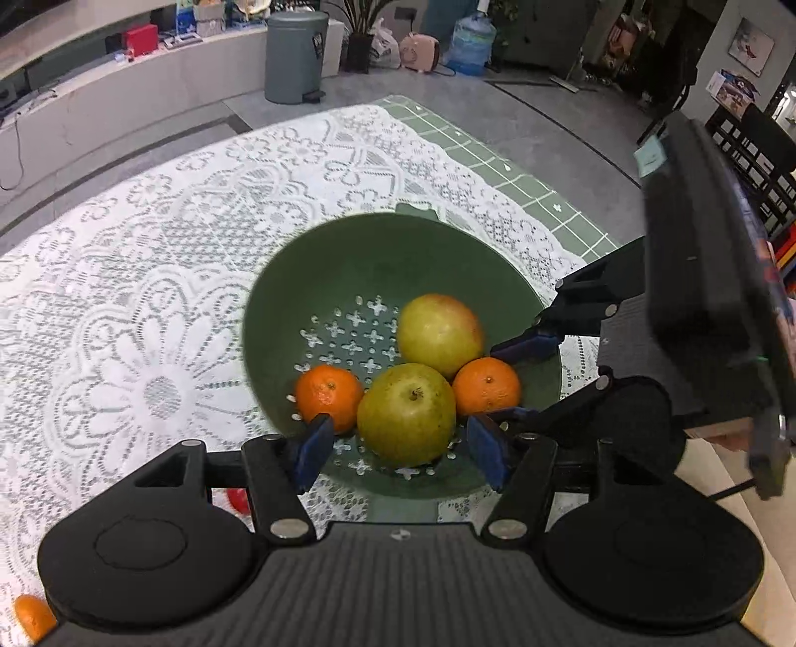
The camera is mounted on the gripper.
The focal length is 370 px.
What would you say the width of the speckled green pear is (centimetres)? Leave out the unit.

6.0

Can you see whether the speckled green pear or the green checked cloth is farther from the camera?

green checked cloth

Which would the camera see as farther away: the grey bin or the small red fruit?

grey bin

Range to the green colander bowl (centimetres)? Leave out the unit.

27.8

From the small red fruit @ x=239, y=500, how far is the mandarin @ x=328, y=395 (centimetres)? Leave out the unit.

8.9

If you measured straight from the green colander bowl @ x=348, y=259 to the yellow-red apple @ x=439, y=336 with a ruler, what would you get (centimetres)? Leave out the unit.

9.3

